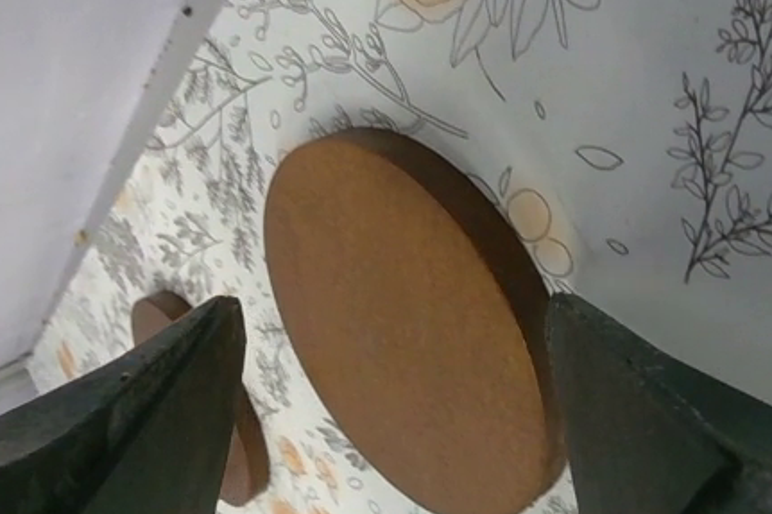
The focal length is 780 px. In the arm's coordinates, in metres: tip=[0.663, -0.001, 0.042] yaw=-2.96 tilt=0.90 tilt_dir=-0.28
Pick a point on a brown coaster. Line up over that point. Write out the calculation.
Brown coaster: at (405, 278)
Where the gripper would land: (479, 267)
Gap right in the image ≈ -0.023 m
Gap up in the image ≈ -0.014 m
Image right, in the arm's axes = (cos(yaw), sin(yaw)) = (cos(-2.96), sin(-2.96)) = (-0.984, -0.181)
Image up, in the arm's axes = (-sin(yaw), cos(yaw)) = (0.181, -0.984)
Move = gap right * image right + gap up * image up = -0.023 * (-0.984, -0.181) + (-0.014) * (0.181, -0.984) = (0.020, 0.018) m
Goal = tip + move = (0.663, -0.001) + (0.020, 0.018) = (0.683, 0.017) m
Distance to move = sqrt(0.020^2 + 0.018^2) = 0.027 m
Lined up before the move (within 0.02 m)? 0.027 >= 0.02, so no
